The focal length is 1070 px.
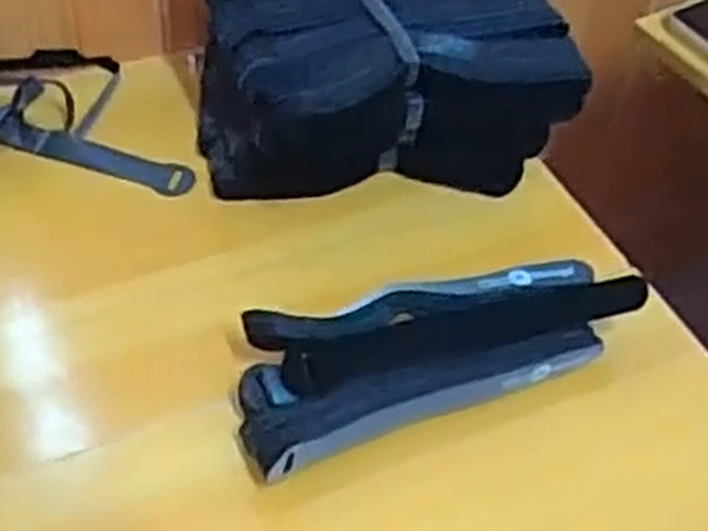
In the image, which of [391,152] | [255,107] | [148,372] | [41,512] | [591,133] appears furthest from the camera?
[591,133]

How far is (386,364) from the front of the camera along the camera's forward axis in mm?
546

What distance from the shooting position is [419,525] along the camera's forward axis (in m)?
0.530

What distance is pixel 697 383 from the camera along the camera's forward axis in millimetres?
578

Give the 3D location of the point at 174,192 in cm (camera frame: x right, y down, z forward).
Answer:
(-11.1, -4.5, 66.2)

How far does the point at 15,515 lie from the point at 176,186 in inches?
9.35

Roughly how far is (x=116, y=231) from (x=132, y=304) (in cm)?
7.4

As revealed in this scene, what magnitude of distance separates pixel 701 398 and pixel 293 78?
28.6 centimetres

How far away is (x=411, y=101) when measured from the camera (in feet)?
2.070

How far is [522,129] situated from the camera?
0.654 meters

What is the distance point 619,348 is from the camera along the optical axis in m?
0.597

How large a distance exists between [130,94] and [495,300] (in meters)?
0.311

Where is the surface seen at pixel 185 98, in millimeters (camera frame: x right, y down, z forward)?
(-113, -112, 718)

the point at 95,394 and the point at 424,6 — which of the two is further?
the point at 424,6

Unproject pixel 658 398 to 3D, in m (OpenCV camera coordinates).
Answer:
(0.163, 0.071, 0.571)

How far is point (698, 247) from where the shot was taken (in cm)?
92.6

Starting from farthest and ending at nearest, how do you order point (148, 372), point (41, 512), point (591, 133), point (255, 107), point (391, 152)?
point (591, 133)
point (391, 152)
point (255, 107)
point (148, 372)
point (41, 512)

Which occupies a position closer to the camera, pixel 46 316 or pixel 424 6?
pixel 46 316

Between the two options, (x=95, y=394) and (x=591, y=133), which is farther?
(x=591, y=133)

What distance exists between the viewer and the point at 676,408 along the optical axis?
1.851ft

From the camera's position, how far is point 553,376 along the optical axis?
1.883 feet

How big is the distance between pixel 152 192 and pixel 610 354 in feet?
0.954

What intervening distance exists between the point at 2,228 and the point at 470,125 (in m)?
0.286
